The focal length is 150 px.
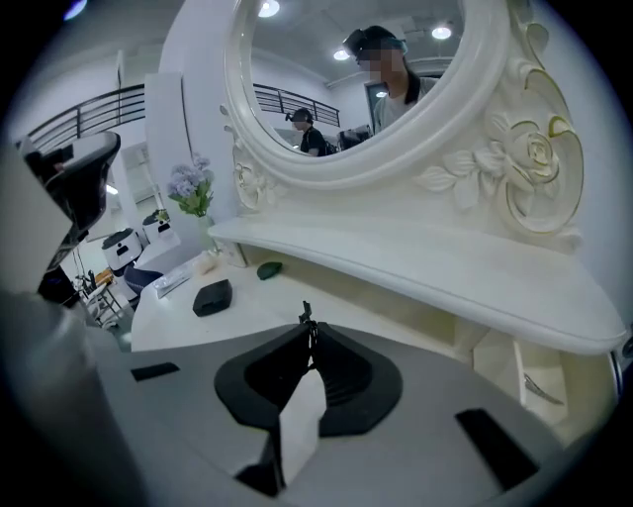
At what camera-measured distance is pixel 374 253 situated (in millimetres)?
132

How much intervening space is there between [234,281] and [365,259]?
0.272m

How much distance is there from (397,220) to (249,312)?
0.253m

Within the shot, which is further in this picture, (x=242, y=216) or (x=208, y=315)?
(x=242, y=216)

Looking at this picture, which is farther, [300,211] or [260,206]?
[260,206]

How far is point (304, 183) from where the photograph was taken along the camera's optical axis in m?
0.243

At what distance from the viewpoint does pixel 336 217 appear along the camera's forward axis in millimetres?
248

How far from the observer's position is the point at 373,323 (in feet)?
0.518

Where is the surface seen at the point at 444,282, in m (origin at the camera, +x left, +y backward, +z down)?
(-0.087, -0.084, 0.022)

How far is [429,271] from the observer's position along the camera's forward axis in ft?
0.317

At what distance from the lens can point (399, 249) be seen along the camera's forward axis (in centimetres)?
13.1

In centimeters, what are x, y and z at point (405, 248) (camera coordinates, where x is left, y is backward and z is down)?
(-8.3, -13.2, -0.3)

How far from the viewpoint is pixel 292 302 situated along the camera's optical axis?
21.2cm

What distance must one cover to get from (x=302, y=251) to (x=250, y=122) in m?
0.321

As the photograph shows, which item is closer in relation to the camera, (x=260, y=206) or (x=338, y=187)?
(x=338, y=187)

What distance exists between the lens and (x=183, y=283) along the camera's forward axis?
306 millimetres

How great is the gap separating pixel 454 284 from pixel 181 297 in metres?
0.442
